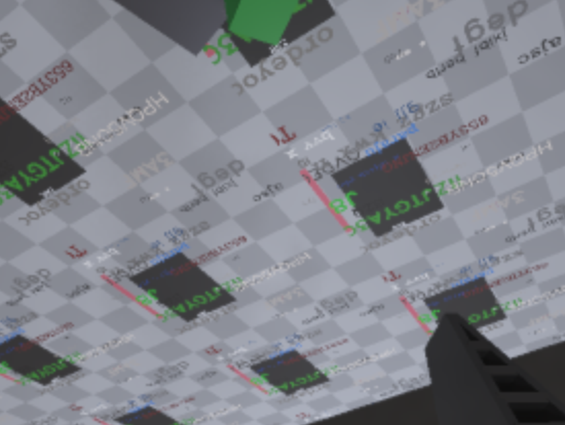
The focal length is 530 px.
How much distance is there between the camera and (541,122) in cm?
44.9

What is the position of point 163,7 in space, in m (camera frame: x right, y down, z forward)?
(-0.077, -0.131, 0.330)

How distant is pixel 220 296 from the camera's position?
1.823 feet

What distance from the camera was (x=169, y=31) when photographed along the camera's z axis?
34.2cm

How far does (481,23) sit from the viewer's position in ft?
1.24

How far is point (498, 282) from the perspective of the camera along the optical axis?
0.60 m

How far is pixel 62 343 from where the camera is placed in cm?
58.0

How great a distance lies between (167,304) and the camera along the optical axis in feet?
1.82

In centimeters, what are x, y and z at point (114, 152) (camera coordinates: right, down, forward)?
(-13.4, -4.7, 40.5)

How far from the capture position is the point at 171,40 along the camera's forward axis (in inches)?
13.67

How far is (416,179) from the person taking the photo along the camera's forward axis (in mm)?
474
